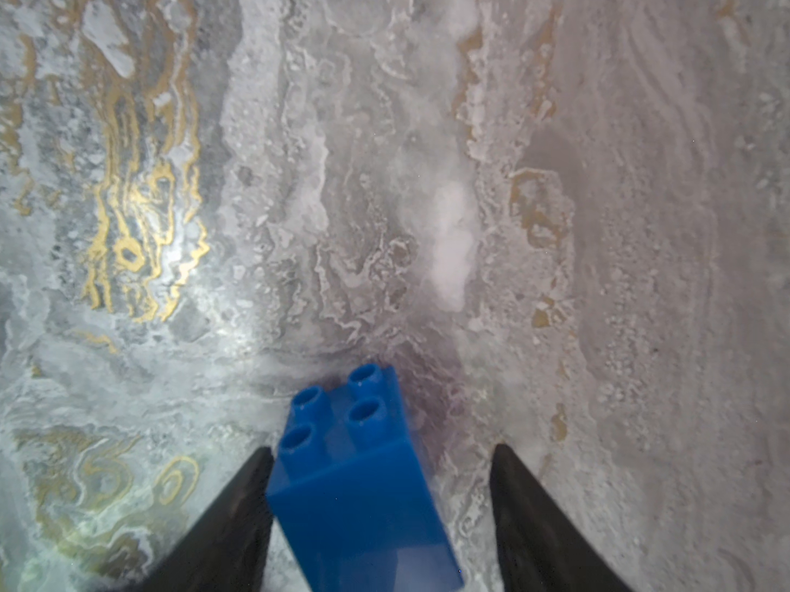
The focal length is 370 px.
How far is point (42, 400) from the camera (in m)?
0.099
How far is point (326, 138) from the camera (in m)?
0.094
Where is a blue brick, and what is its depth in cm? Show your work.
Pixel: (350, 498)
Opposite edges: (278, 520), (422, 473)
Span in pixels = sqrt((422 - 278)^2 + (520 - 473)^2) = 151 px
Physical span ≈ 3.1 cm
Depth = focal length * physical span / span in pixels = 370 * 3.1 / 151 = 7.6 cm
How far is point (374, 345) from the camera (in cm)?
10.4
